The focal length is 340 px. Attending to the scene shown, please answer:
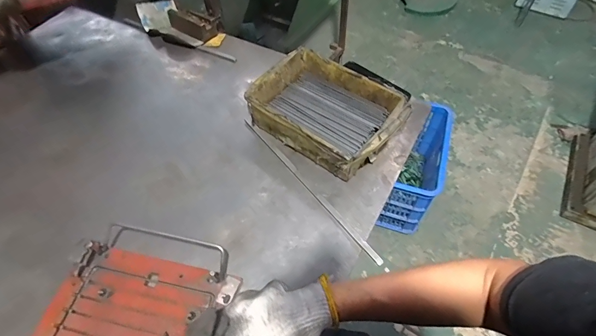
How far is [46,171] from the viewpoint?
591 mm

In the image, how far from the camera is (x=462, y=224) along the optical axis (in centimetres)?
127.5

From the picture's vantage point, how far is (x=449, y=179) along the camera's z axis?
141.1 cm

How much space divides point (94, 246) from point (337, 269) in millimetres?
356

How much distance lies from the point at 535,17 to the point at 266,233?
7.348 feet

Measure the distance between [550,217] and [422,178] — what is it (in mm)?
477

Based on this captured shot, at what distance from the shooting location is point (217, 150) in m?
0.620

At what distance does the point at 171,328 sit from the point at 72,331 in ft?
0.421

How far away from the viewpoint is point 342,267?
0.510m

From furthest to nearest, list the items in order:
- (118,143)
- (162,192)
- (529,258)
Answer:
(529,258)
(118,143)
(162,192)

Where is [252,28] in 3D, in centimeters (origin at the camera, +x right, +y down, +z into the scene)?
(-24.7, -75.2, 182.0)

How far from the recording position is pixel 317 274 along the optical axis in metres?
0.500

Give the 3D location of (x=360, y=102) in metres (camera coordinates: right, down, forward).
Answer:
(0.119, -0.125, 0.641)

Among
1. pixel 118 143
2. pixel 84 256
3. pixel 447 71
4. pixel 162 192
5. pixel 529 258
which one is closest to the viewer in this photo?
pixel 84 256

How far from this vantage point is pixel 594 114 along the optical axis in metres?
1.522

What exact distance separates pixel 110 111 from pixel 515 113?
165.2cm

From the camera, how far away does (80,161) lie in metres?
0.602

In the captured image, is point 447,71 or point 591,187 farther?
point 447,71

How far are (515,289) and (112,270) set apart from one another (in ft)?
1.639

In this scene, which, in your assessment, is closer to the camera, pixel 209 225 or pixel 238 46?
pixel 209 225

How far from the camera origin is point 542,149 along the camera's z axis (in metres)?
1.457

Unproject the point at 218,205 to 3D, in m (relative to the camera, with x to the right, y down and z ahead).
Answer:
(-0.131, 0.061, 0.558)

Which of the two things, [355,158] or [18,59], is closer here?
[355,158]
